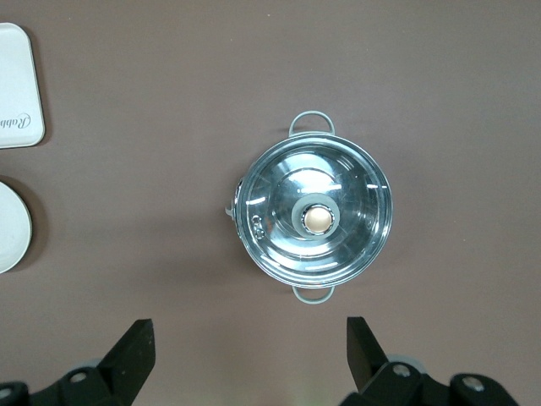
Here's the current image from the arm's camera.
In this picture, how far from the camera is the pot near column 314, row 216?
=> 18.0 in
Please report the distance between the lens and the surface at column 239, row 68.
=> 23.8 in
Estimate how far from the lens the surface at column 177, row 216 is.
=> 25.2 in
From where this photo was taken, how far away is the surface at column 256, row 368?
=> 26.7 in
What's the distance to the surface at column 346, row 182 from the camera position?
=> 22.7 in
